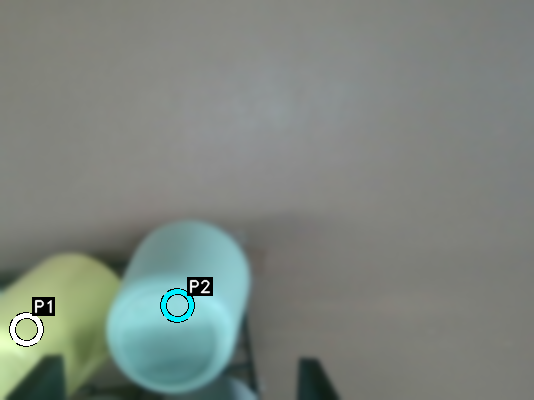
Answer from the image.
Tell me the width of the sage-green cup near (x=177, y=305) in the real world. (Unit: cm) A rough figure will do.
Side to side, the width of the sage-green cup near (x=177, y=305) is about 6 cm.

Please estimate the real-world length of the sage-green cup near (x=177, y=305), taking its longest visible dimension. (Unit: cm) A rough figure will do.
The longest visible dimension of the sage-green cup near (x=177, y=305) is 10 cm.

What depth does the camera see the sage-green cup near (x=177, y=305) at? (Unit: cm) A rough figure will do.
Seen from the camera, the sage-green cup near (x=177, y=305) lies at a depth of 17 cm.

